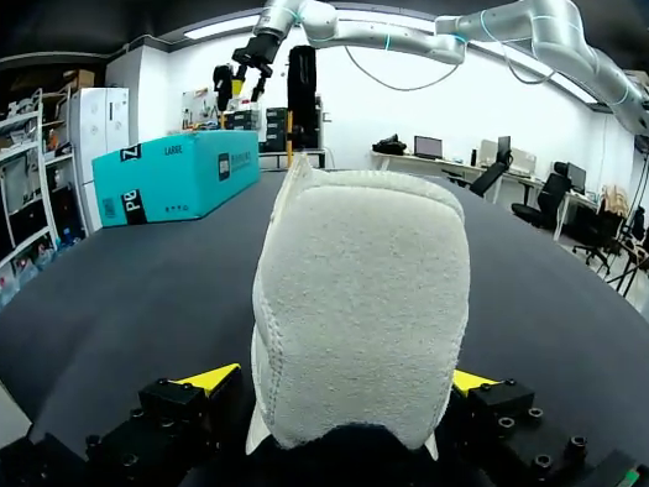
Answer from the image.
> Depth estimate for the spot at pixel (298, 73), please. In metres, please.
1.929 metres or so.
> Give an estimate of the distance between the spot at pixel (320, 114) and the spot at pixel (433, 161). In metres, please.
The distance is about 1.313 metres.
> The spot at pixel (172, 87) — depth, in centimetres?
Estimated at 277.8 centimetres.
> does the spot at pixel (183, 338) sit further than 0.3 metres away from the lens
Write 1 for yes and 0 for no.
0
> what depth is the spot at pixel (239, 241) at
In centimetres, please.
33.0 centimetres or so.
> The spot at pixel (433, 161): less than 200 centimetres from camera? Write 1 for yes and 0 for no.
0
